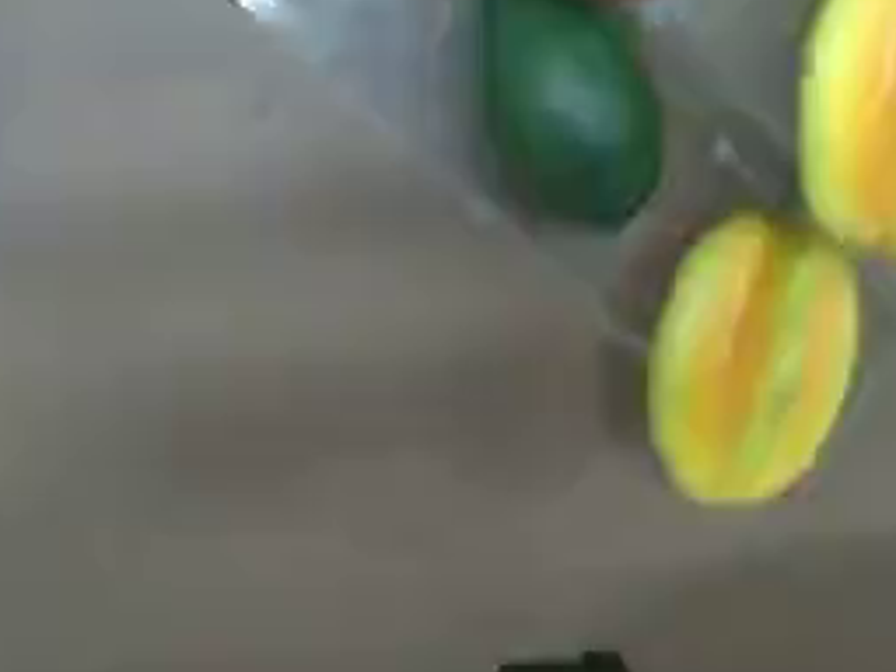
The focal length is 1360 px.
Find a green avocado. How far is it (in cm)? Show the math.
Pixel: (568, 103)
Edge pixels: (481, 96), (656, 96)
Span in the image = 656 − 481 = 175 px
True span ≈ 5.8 cm
Distance from the camera = focal length × true span / span in the image = 1360 × 5.8 / 175 = 45.1 cm
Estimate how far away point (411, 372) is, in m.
0.548
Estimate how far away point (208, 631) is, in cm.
56.2
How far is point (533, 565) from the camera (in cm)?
56.5
